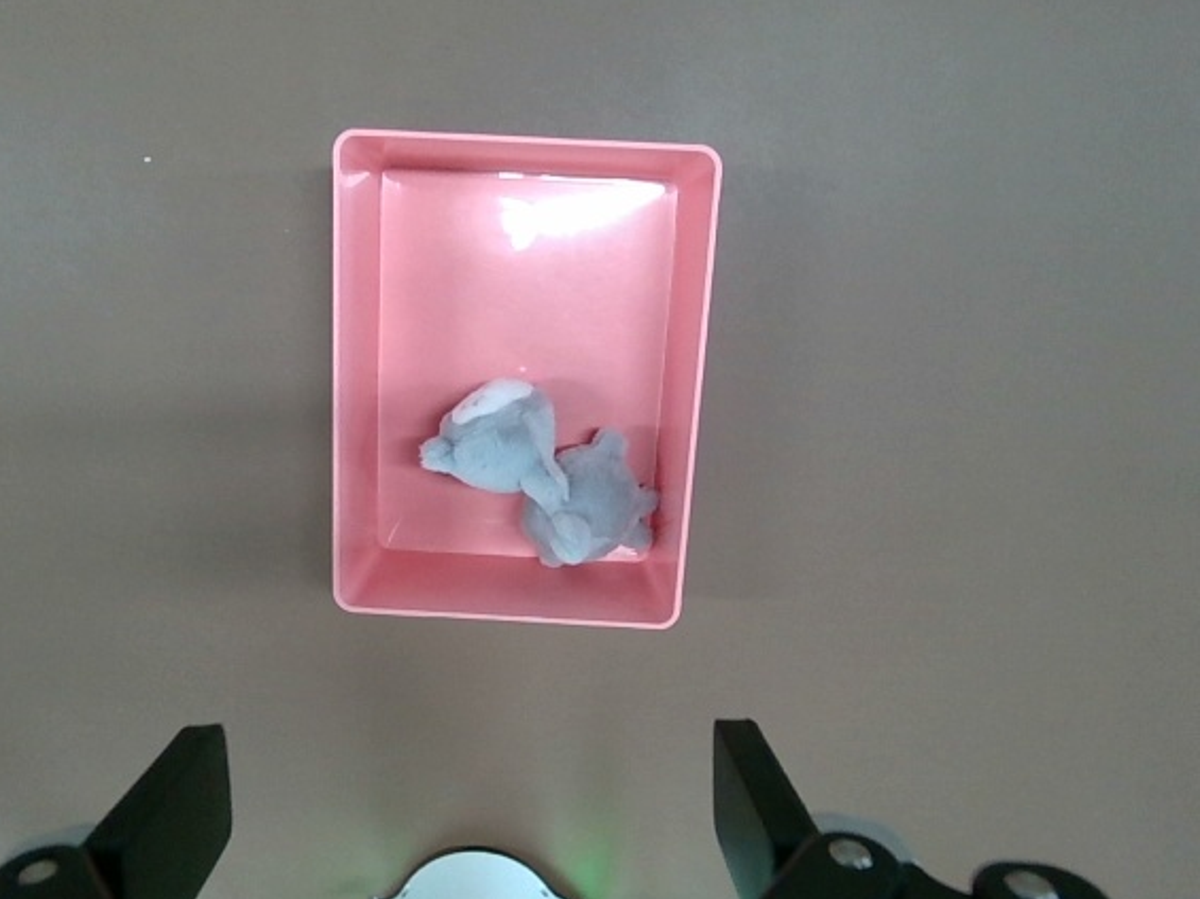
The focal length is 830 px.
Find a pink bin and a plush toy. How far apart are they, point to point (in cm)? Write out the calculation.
Pink bin: at (523, 149), depth: about 53.1 cm
Plush toy: at (544, 472), depth: about 57.1 cm
Difference across the image: about 21.1 cm
Depth difference = 57.1 - 53.1 = 4.0 cm
Total distance = sqrt(difference across the image^2 + depth difference^2) = sqrt(21.1^2 + 4.0^2) = 21.5 cm
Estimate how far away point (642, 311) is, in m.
0.624
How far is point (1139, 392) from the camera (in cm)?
62.5
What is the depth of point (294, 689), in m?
0.701
